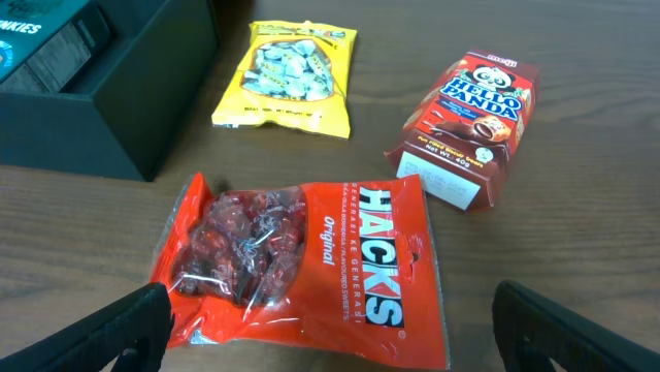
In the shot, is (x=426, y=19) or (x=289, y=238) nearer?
(x=289, y=238)

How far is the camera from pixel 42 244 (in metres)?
0.216

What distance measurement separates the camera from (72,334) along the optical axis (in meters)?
0.066

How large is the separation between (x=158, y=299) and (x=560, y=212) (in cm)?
26.4

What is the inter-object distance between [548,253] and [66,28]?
421mm

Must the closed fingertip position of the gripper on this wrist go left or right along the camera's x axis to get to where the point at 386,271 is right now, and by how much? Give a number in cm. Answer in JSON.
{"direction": "right", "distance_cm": 3.3}

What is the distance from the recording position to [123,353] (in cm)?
8.4

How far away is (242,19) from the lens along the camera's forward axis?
378mm

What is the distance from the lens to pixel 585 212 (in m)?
0.242

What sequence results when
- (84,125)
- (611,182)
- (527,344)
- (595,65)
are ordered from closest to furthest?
1. (527,344)
2. (84,125)
3. (611,182)
4. (595,65)

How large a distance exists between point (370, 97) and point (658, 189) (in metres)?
0.237

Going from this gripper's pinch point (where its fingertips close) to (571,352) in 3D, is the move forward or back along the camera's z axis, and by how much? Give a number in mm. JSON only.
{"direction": "back", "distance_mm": 31}

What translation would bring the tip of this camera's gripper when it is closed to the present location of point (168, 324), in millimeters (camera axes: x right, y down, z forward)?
(-46, 6, 1)

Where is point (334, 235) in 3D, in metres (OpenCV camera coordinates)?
(0.004, 0.029, 0.193)

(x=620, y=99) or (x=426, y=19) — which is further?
(x=426, y=19)

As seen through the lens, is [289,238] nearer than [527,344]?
No

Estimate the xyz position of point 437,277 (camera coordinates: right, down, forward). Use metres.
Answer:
(0.063, 0.053, 0.191)

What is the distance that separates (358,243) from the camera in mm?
195

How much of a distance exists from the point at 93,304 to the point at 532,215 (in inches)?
11.56

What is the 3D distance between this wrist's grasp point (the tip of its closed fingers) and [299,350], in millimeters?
108

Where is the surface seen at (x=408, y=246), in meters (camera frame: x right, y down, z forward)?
(0.048, 0.037, 0.198)

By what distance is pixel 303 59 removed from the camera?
297mm

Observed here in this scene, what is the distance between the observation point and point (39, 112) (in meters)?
0.193

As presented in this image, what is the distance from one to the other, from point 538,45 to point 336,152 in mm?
277

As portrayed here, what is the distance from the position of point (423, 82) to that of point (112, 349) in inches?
12.45

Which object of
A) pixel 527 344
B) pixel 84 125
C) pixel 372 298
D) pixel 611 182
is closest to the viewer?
pixel 527 344

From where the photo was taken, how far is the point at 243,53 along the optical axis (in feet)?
1.114
